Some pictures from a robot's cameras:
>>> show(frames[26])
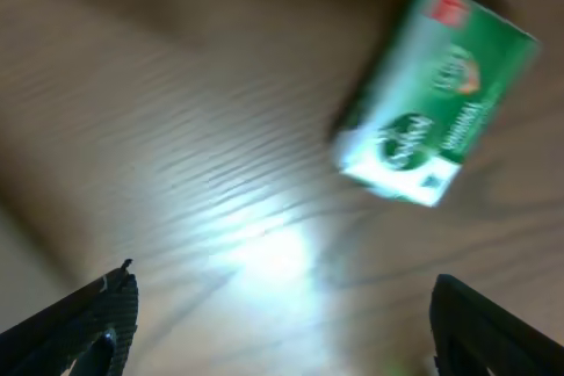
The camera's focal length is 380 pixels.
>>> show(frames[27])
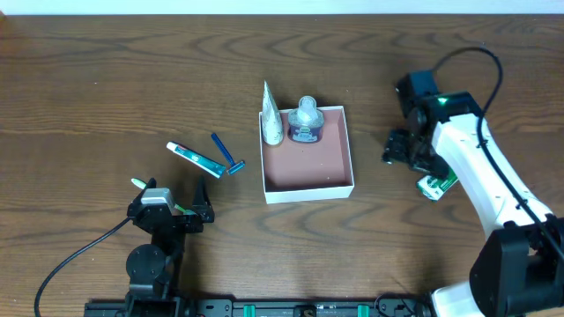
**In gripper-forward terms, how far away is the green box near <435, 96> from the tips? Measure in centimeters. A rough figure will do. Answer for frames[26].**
9 cm

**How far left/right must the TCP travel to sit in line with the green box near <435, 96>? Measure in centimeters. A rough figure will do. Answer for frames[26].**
7 cm right

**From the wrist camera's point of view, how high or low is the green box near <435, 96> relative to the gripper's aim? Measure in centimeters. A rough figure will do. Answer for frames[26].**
3 cm up

